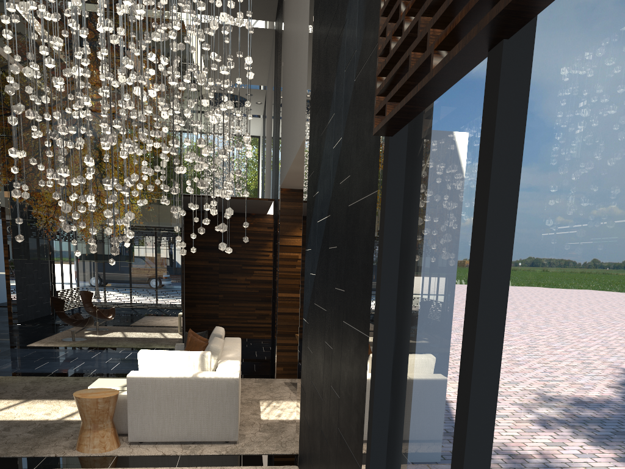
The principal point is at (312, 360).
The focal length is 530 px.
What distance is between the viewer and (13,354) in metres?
8.79

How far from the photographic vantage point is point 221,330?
6938mm

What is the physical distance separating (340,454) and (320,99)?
2.41m

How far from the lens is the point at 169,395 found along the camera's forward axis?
4.91m

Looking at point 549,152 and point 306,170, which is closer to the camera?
point 549,152

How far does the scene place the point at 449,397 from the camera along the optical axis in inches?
49.5

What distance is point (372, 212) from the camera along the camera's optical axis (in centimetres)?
206

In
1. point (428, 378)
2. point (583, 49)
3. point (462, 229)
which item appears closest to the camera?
point (583, 49)

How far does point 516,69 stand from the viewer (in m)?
0.91

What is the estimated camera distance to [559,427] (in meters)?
0.82

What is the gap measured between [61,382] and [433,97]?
283 inches

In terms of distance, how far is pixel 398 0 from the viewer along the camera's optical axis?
135 centimetres

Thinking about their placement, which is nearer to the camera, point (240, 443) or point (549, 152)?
point (549, 152)

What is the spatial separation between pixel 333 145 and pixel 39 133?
5.17ft

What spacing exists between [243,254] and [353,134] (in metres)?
9.64

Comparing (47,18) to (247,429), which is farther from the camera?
(247,429)

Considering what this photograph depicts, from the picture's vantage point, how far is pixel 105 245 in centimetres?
779

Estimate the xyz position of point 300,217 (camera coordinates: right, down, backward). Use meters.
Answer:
(-0.17, -2.08, -7.64)

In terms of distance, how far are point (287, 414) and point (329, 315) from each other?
10.7 ft

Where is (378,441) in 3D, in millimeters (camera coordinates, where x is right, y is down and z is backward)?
(223, 274, -1786)

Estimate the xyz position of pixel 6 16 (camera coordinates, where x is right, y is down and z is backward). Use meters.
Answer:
(-1.45, -1.62, -2.49)

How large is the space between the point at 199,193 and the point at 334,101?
243 inches

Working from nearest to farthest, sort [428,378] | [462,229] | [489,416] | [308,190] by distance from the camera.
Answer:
1. [489,416]
2. [462,229]
3. [428,378]
4. [308,190]
